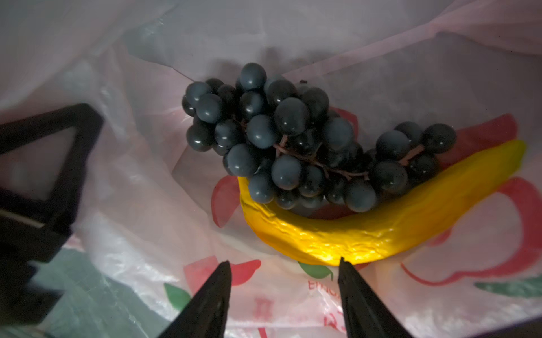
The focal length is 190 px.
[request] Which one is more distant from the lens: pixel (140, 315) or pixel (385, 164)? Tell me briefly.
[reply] Pixel (140, 315) is deeper.
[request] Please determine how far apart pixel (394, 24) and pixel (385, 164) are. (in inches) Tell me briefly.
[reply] Roughly 4 inches in a straight line.
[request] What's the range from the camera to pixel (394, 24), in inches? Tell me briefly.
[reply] That's 5 inches.
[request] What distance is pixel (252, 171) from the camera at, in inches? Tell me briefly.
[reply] Somewhere near 5 inches.
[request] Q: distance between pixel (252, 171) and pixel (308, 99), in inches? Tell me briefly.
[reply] ~2 inches
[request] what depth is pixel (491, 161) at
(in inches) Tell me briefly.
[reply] About 4 inches.
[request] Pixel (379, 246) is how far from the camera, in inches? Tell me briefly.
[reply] Looks like 5 inches.
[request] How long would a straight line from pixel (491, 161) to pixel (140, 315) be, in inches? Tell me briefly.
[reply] About 14 inches, straight-line.
